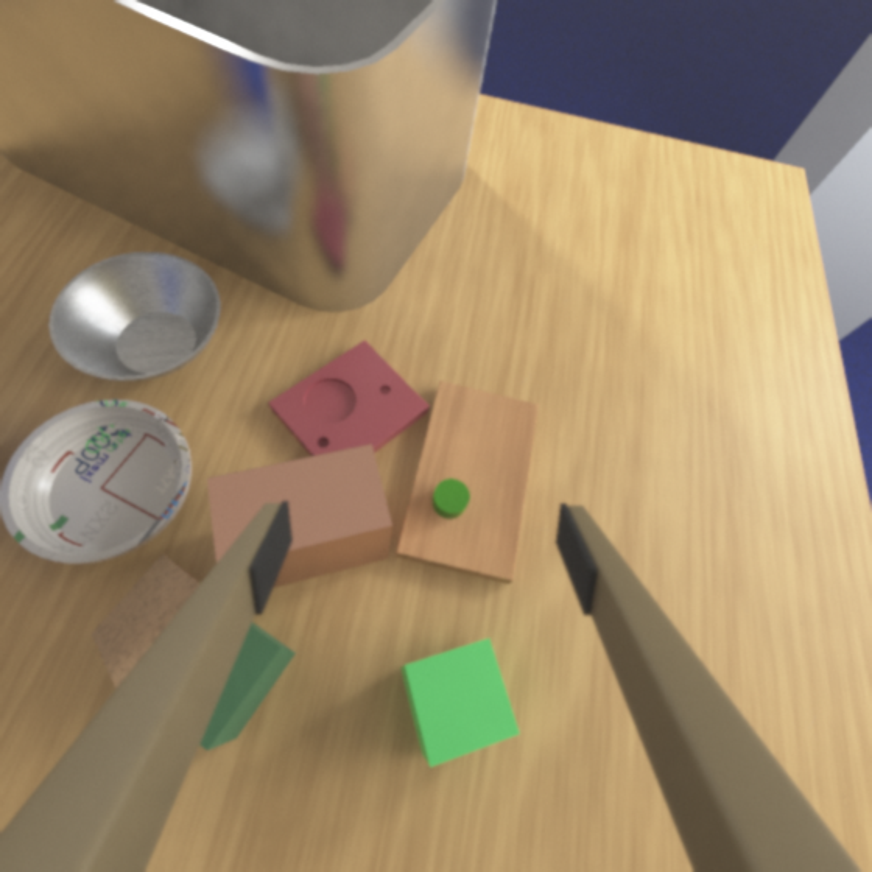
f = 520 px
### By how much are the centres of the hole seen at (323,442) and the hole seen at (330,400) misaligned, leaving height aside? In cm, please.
3.4 cm

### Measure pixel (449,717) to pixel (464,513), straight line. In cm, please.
12.6 cm

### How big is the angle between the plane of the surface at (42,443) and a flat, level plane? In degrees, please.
72°

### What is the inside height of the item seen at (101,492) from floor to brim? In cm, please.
2.2 cm

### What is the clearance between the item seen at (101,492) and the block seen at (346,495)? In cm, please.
3.4 cm

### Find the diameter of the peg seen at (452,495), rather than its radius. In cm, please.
2.4 cm

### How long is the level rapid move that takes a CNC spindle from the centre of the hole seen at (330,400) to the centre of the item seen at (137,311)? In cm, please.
14.0 cm

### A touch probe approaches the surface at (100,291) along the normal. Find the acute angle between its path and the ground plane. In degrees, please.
34°

